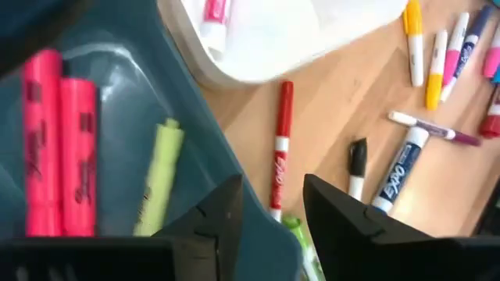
<question>To push the pink marker seen at (461, 27) away from the green marker seen at (169, 133), should I put my hand on the left or right side of the pink marker seen at (461, 27), as seen from the camera?</question>
<answer>Left.</answer>
<question>Cropping slivers off the image's lower edge, which object is lost sooner, the green marker seen at (169, 133) or the pink marker seen at (461, 27)?</question>
<answer>The green marker.</answer>
<question>Leave the rightmost of the two items and take the other. Which one gets taken, the pink marker seen at (461, 27) or the green marker seen at (169, 133)?</question>
<answer>The green marker.</answer>
<question>If a horizontal line swept up the image from its bottom edge, which would it touch first, the pink marker seen at (461, 27) or the green marker seen at (169, 133)?</question>
<answer>The green marker.</answer>
